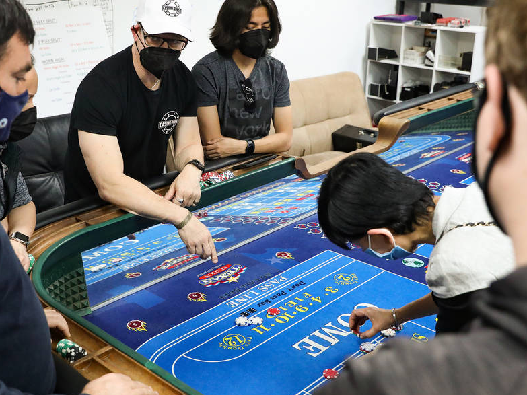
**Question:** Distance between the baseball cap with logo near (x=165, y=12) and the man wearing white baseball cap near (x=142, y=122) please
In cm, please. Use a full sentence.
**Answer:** The distance separating the baseball cap with logo near (x=165, y=12) and the man wearing white baseball cap near (x=142, y=122) is roughly 39 cm.

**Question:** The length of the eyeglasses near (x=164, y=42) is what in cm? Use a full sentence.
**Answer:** From one end to the other, the eyeglasses near (x=164, y=42) are roughly 15 cm.

